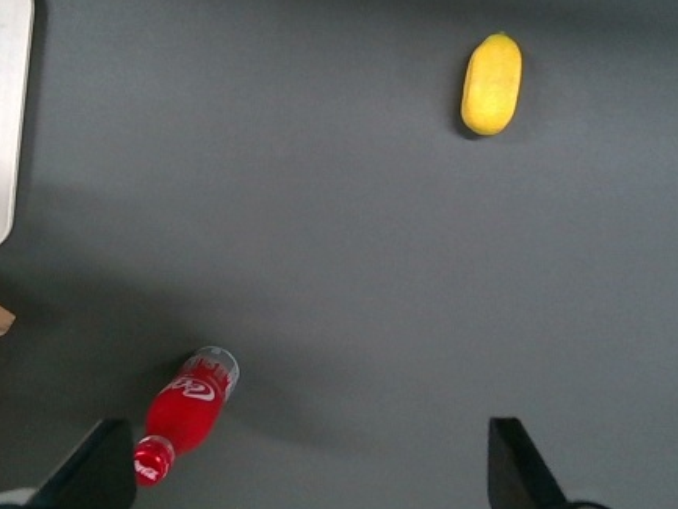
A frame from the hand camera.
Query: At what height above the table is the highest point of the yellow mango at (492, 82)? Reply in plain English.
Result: It reaches 4.8 cm.
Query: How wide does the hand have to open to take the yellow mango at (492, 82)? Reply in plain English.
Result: Approximately 4.6 cm.
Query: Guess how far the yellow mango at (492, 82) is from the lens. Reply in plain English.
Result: Roughly 51.6 cm.
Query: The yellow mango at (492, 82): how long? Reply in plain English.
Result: Probably 8.9 cm.
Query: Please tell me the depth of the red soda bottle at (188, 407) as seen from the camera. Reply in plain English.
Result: The red soda bottle at (188, 407) sits about 47.6 cm away.
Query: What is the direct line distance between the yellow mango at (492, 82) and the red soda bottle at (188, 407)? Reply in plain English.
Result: Around 36.8 cm.
